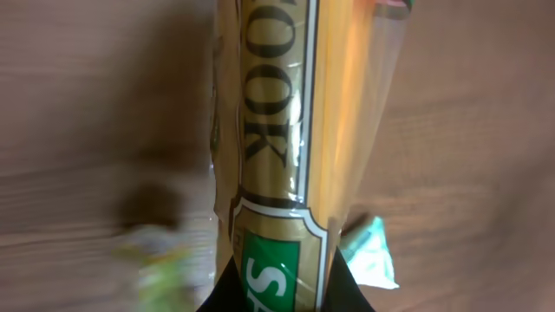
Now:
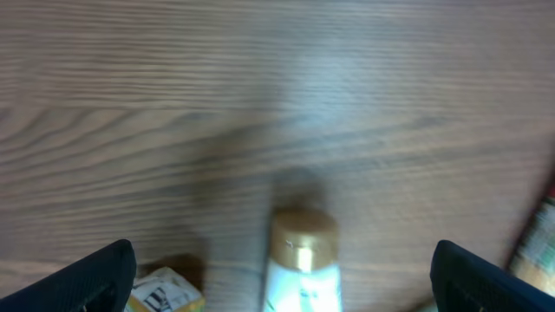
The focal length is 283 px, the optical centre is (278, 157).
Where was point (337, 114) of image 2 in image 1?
hidden
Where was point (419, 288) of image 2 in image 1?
[352, 216]
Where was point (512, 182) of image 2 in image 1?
[411, 137]
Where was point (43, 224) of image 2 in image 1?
[23, 193]
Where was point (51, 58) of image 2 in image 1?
[19, 23]
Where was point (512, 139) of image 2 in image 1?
[412, 107]
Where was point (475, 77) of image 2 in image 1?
[390, 61]
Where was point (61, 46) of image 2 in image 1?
[30, 11]
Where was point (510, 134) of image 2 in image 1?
[410, 103]
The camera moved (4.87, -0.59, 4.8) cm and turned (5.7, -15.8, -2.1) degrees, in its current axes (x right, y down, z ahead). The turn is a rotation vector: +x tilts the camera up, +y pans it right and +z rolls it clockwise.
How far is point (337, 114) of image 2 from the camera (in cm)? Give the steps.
In image 1: hidden, so can't triangulate
Depth ≈ 21.7 cm
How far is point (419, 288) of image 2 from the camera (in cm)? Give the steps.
In image 1: (352, 216)
Lens distortion: small
With the camera's turn undone = (352, 216) rotated by (-5.7, 15.8, 2.1) degrees = (445, 260)
Shift in y = 260 − 288 = -28 px
Pixels from centre = 260 − 157 = 103 px
Depth = (focal length × move down − pixels from centre × move ahead) ÷ shift = (283 × (-0.59) − 103 × 4.8) ÷ (-28) = (-166.97 − 494.4) ÷ (-28) = -661.37 ÷ (-28) = 23.6 cm
